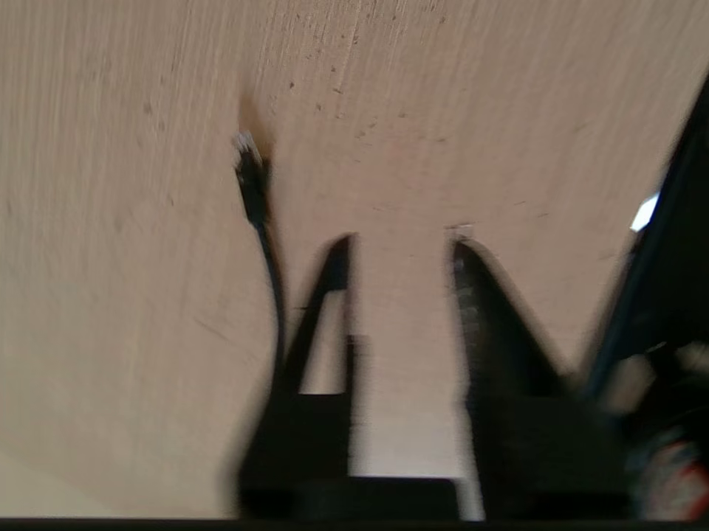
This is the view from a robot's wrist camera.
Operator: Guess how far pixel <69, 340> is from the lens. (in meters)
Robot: 0.276 m.
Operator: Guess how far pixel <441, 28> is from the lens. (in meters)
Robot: 0.196 m.
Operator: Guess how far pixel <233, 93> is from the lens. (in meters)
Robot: 0.221 m.
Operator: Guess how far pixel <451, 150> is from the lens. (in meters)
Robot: 0.208 m.
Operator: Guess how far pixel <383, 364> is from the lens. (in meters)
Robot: 0.238 m.
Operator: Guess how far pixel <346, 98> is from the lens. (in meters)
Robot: 0.211 m.
